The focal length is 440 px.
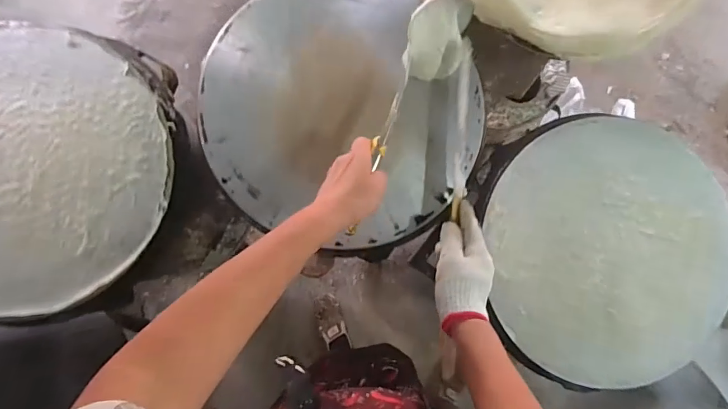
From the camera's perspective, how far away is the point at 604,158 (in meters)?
0.60

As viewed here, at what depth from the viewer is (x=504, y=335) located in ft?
1.95

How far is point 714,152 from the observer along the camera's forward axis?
147.1 centimetres

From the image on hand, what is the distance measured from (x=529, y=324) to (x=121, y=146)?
2.015 feet

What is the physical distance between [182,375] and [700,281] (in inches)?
26.66

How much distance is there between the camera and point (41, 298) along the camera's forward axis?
0.62m

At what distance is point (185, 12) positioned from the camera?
1.53 metres

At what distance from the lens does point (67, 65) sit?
0.64 meters

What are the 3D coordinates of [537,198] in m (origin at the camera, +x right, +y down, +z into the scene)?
(0.251, -0.009, 0.605)

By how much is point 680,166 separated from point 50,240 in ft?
2.88

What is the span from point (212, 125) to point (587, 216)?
1.784ft

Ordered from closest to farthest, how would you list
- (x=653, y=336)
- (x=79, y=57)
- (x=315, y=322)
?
(x=653, y=336)
(x=79, y=57)
(x=315, y=322)

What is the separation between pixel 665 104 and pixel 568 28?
4.068 ft

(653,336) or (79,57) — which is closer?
(653,336)

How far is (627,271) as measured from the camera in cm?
58.8

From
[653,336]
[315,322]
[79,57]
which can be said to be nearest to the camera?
[653,336]

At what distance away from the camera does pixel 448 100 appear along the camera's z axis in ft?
2.06

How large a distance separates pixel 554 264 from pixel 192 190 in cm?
57.1

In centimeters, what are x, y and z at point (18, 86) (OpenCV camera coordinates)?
(-45.7, -15.7, 64.6)

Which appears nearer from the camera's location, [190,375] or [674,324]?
[190,375]

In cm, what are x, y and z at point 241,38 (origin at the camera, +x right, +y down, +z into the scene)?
(-16.7, -23.1, 63.9)

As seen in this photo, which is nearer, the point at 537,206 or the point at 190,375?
the point at 190,375

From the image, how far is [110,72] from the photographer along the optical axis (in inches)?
25.08
